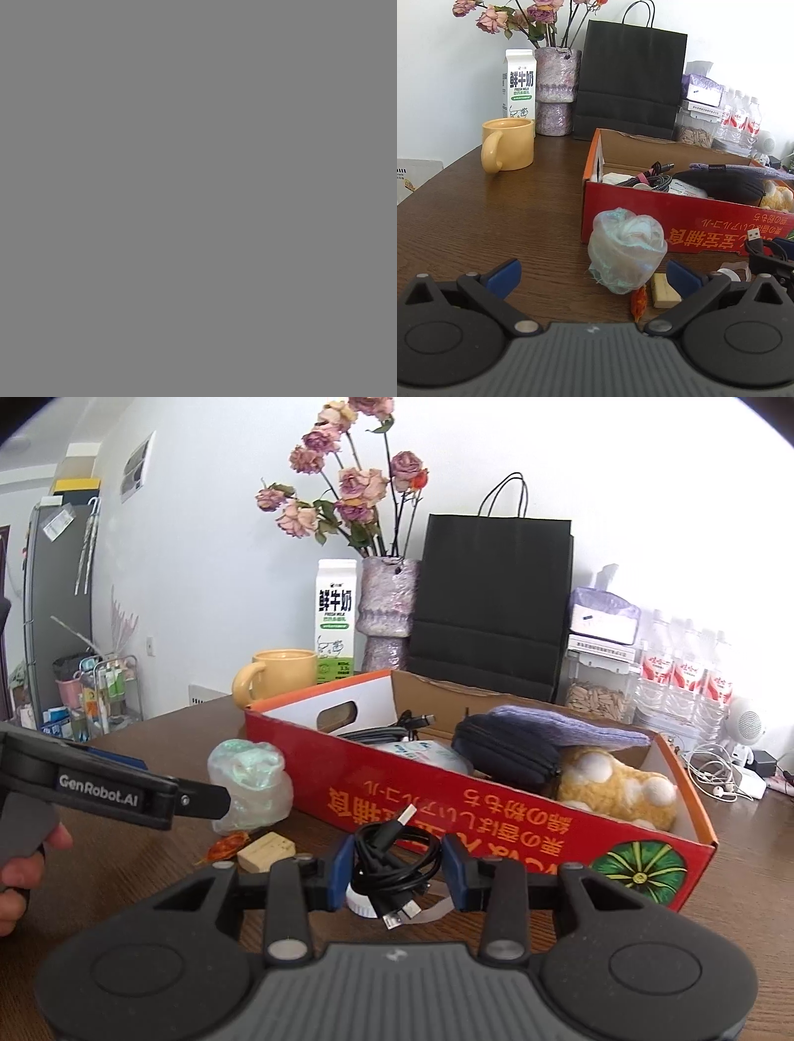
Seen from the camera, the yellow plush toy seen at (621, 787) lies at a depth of 20.7 cm.
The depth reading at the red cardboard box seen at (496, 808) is 18.9 cm.
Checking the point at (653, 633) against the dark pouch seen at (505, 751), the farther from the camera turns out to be the point at (653, 633).
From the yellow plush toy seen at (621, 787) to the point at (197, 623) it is 132.6 cm.
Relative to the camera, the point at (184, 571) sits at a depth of 107.4 cm.
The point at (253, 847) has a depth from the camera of 20.9 cm.
